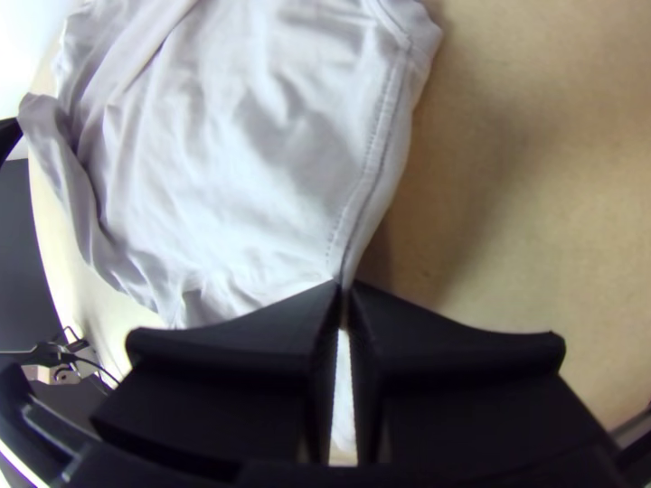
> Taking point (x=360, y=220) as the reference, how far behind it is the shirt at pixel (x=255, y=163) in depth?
About 1.6in
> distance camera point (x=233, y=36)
About 6.3in
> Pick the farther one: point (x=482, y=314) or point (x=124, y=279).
Point (x=124, y=279)
